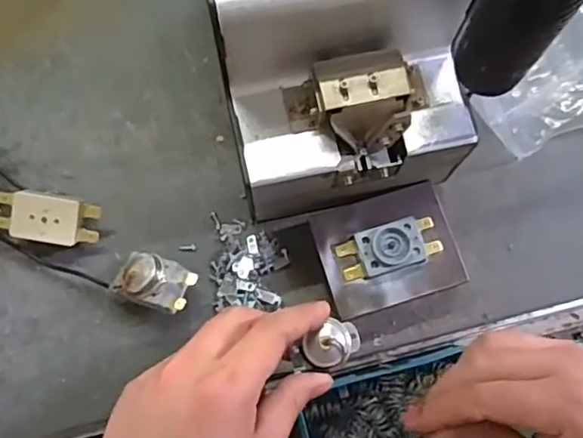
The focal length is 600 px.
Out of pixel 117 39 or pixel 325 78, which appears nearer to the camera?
pixel 325 78

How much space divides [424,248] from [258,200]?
106mm

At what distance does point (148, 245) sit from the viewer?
0.380 meters

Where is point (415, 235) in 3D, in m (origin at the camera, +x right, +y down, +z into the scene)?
(0.072, 0.010, 0.349)

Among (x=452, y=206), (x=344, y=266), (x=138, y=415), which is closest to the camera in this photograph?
(x=138, y=415)

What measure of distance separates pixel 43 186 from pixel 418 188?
237 mm

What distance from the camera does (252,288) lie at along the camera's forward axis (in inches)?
14.58

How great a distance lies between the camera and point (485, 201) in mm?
392

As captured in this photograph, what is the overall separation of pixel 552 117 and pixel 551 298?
0.120 metres

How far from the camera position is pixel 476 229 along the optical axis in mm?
390

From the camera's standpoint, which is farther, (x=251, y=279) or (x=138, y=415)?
(x=251, y=279)

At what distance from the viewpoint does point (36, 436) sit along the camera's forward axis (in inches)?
13.70

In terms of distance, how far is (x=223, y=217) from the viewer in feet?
1.262

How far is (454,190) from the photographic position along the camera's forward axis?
393mm

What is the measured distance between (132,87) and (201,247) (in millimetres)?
122

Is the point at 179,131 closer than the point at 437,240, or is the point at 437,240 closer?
the point at 437,240

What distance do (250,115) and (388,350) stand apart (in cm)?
16.5

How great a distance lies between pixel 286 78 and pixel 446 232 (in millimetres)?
132

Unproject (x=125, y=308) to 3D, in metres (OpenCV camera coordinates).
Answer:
(-0.102, 0.055, 0.370)

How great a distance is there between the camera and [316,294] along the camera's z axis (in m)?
0.372

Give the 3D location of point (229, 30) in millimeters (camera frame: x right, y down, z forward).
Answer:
(-28, -85, 269)

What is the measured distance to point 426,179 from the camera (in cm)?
36.8

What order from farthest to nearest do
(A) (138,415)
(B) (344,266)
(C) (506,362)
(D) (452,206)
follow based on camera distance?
(D) (452,206) → (B) (344,266) → (C) (506,362) → (A) (138,415)
